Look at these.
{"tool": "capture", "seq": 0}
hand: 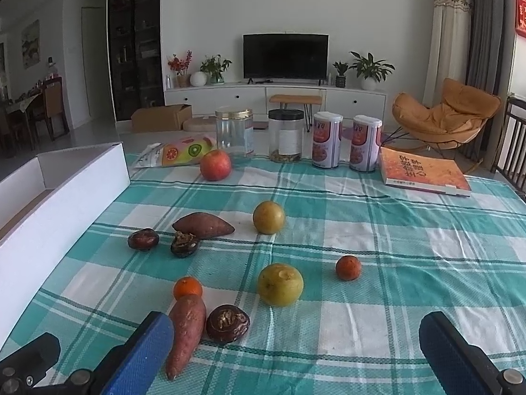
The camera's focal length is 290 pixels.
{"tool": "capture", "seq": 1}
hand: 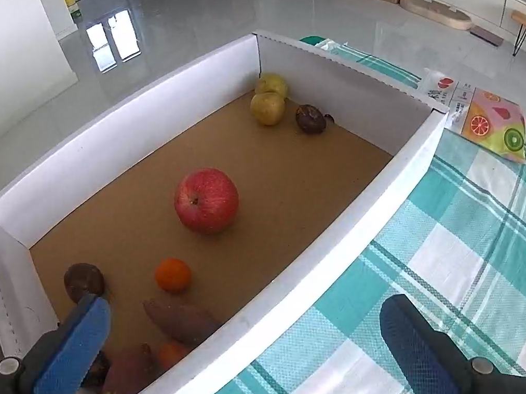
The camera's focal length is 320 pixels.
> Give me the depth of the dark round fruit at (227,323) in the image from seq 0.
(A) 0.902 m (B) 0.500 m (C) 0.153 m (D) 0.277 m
D
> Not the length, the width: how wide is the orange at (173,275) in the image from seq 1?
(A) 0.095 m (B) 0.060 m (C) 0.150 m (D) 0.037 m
D
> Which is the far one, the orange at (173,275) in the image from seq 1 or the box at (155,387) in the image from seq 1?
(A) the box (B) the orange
B
